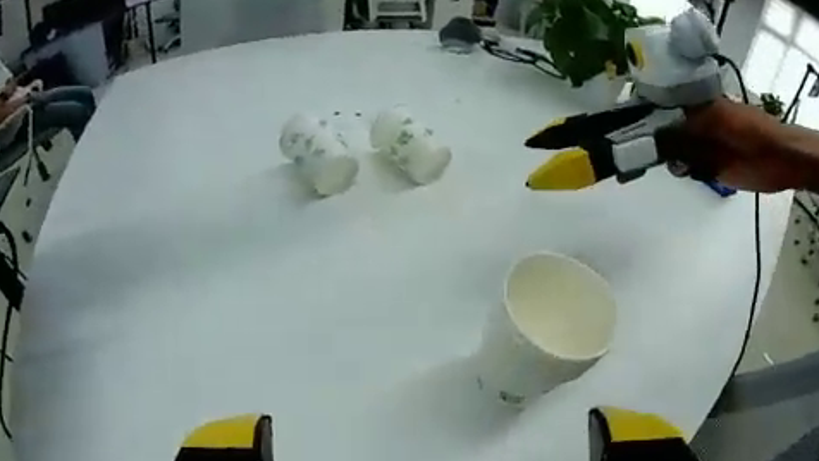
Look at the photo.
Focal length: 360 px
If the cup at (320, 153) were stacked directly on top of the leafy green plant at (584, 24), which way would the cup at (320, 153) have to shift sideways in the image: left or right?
Right.

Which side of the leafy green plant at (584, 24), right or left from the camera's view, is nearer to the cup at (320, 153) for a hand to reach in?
Left.

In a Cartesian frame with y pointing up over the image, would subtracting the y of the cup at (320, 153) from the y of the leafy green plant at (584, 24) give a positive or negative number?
Positive.

